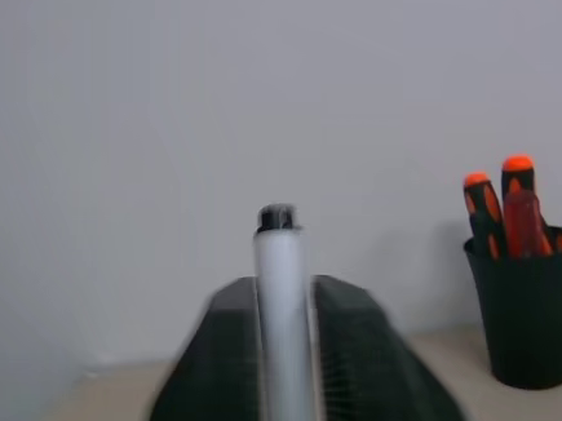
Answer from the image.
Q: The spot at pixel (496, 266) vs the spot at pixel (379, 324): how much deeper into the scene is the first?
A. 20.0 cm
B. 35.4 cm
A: B. 35.4 cm
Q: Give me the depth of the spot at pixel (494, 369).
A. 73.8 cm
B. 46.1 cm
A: B. 46.1 cm
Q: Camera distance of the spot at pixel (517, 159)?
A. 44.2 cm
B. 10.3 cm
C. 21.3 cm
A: A. 44.2 cm
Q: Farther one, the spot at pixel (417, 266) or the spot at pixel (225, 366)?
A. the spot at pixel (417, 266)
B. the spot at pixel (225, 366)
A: A. the spot at pixel (417, 266)
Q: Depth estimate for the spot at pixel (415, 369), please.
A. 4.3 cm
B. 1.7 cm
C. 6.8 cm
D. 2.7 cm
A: C. 6.8 cm
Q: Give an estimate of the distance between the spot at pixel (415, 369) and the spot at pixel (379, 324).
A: 0.9 cm.
